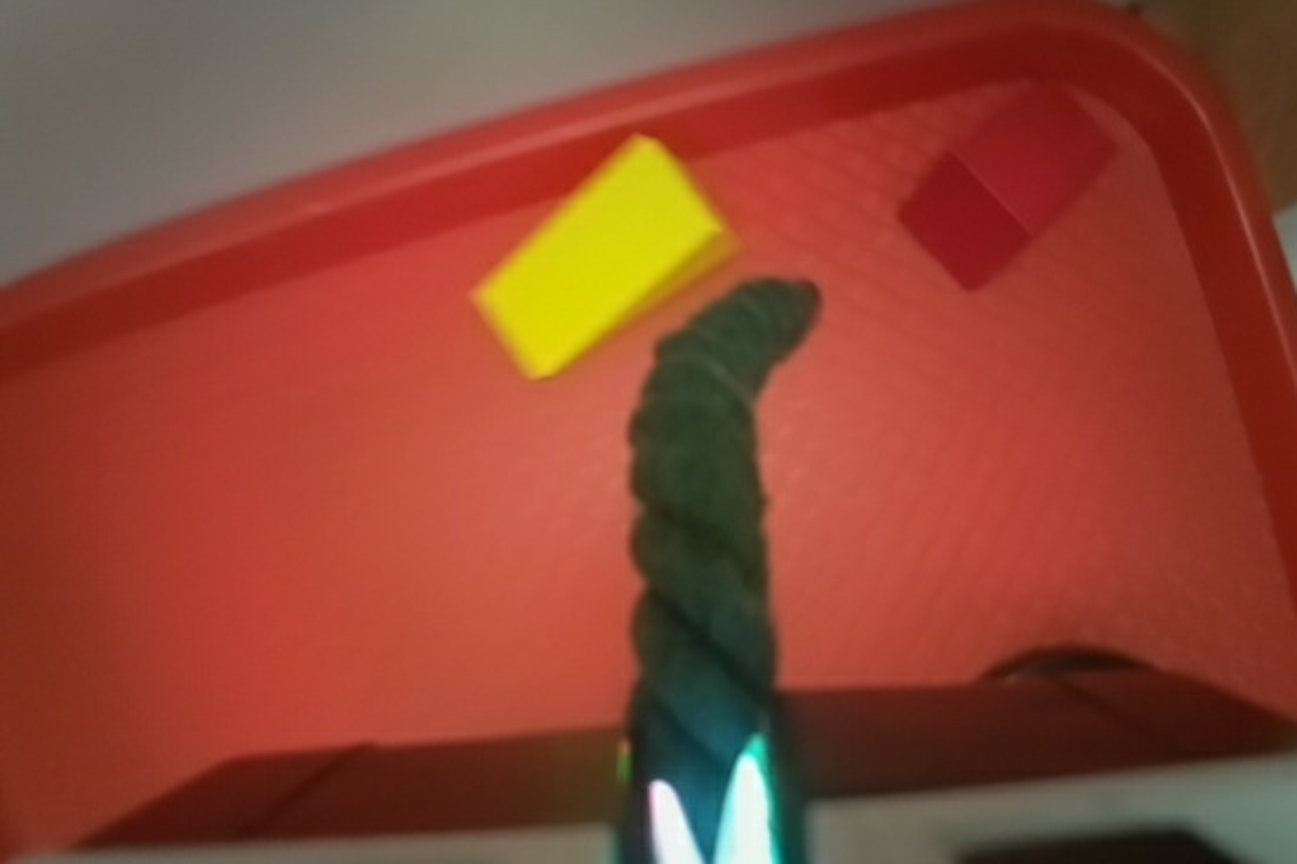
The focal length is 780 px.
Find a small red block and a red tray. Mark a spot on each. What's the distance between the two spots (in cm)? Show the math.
Small red block: at (1013, 177), depth ≈ 19.7 cm
Red tray: at (300, 519), depth ≈ 20.3 cm
Difference across the image ≈ 20.7 cm
Depth difference = 20.3 - 19.7 = 0.6 cm
Total distance = sqrt(difference across the image^2 + depth difference^2) = sqrt(20.7^2 + 0.6^2) = 20.7 cm
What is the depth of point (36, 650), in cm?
19.8
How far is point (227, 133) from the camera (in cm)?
16.6
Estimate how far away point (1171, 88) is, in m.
0.21
